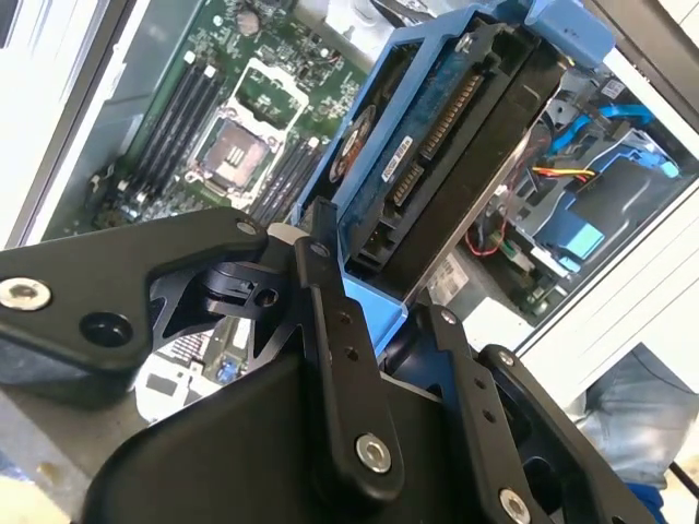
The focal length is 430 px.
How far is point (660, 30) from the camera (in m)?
0.284
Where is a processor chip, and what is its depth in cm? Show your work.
Position in the image: (236, 153)
Edge pixels: (214, 180), (246, 131)
Size in pixels = √((246 − 214)² + (180 − 131)²) = 59 px
Physical size ≈ 6.4 cm
Depth = focal length × physical size / size in pixels = 430 × 6.4 / 59 = 46.6 cm
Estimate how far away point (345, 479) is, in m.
0.061
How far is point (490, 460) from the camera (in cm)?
7.6
